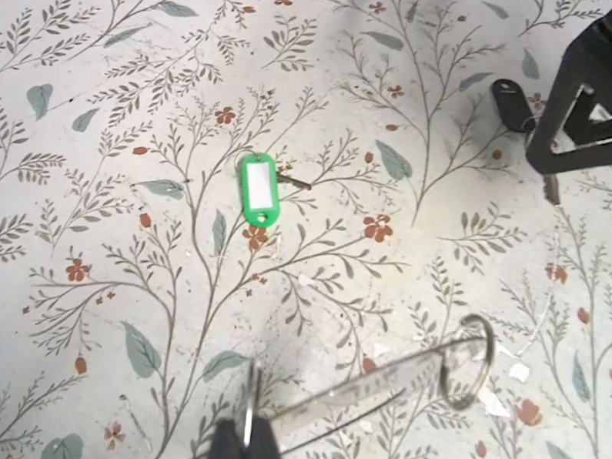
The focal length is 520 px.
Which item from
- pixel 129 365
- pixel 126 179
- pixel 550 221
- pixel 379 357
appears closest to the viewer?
pixel 129 365

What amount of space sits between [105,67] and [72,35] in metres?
0.044

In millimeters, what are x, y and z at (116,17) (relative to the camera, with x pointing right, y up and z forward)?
(-154, 161, 388)

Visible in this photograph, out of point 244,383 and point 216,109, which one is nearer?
point 244,383

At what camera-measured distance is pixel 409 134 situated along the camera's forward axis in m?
0.368

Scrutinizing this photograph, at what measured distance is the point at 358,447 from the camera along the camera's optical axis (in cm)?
27.5

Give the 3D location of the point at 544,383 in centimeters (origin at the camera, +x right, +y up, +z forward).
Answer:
(12.1, -7.2, 30.3)

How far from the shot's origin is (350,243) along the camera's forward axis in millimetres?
324

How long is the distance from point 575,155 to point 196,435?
0.245 meters

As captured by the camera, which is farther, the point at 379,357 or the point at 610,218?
the point at 610,218

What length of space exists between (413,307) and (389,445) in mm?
70

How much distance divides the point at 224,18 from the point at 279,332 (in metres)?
0.242

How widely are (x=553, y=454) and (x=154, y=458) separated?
0.639ft

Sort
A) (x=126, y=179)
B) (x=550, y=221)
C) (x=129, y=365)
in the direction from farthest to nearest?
(x=550, y=221) → (x=126, y=179) → (x=129, y=365)

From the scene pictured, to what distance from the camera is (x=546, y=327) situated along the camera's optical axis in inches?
12.50

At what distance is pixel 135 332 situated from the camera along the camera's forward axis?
0.283 m

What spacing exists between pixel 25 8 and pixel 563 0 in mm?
453

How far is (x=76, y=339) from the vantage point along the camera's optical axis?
0.909 feet

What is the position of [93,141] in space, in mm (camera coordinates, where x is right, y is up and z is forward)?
(-145, 56, 333)

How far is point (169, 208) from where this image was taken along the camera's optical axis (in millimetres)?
318

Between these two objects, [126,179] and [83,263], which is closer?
[83,263]

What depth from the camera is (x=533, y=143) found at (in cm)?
31.8

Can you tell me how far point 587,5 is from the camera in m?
0.453
